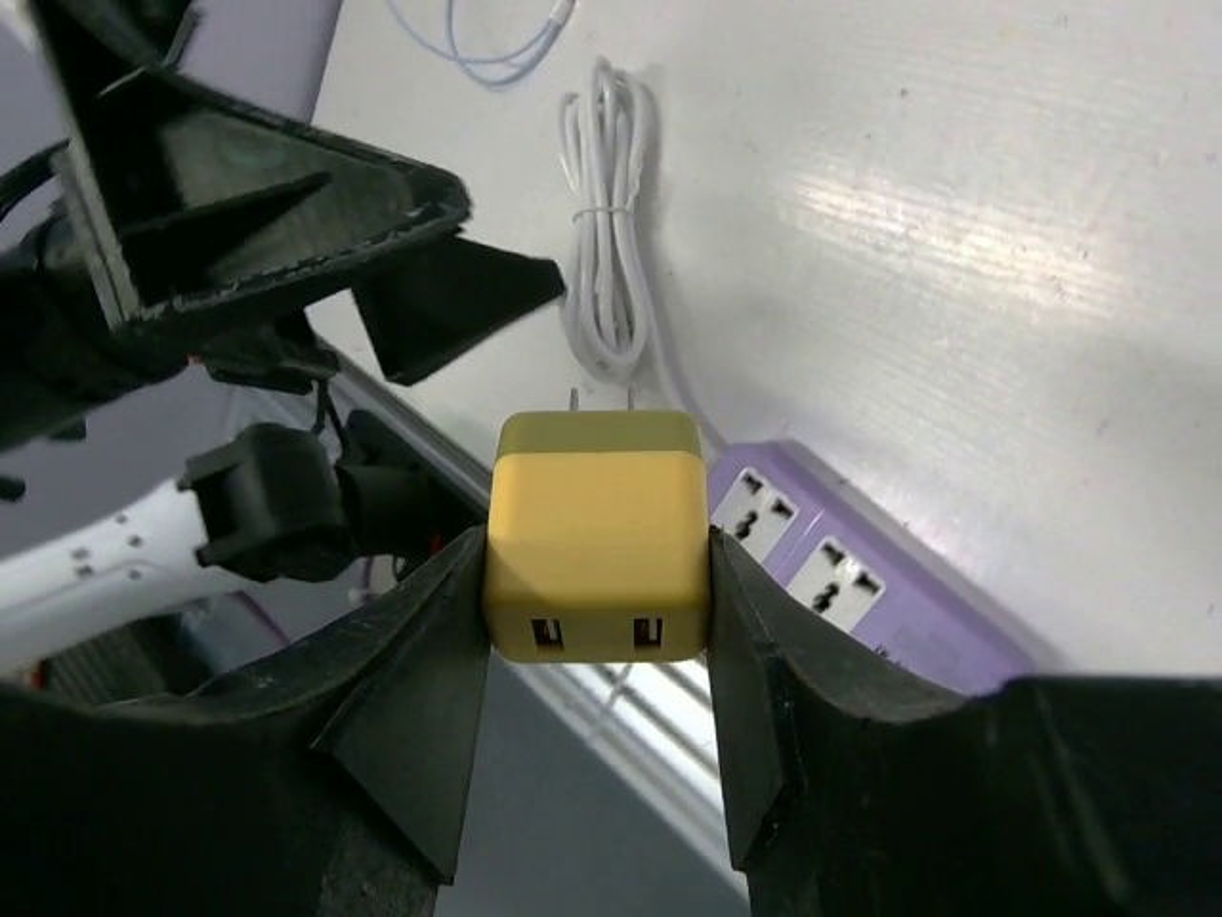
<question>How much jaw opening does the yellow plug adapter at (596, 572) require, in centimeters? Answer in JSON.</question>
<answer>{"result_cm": 4}</answer>
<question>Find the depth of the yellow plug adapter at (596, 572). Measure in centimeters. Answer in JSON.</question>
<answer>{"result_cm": 13}</answer>
